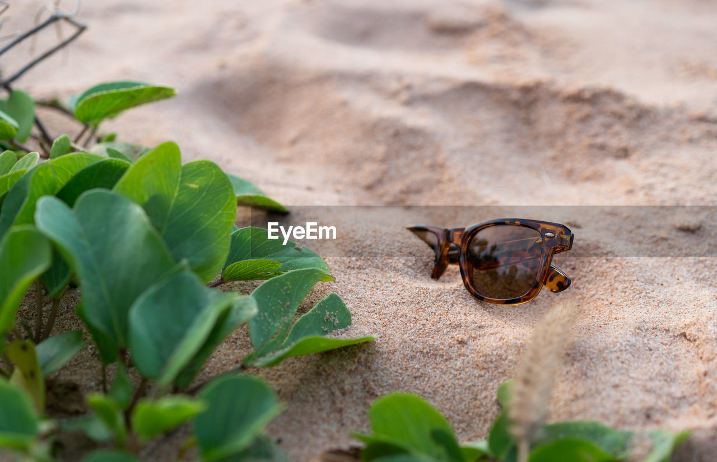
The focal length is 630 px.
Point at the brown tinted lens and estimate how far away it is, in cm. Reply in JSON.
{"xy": [504, 261], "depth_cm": 48.5}
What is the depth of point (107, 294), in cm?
30.2
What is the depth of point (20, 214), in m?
0.318
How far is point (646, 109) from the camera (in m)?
0.663
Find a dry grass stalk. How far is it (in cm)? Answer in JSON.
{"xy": [539, 374], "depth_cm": 27.4}
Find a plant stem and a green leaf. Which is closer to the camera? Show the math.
Plant stem: at (38, 312), depth ≈ 34.7 cm
Green leaf: at (102, 258), depth ≈ 30.6 cm
Compare the depths: 30.6 < 34.7
Answer: green leaf
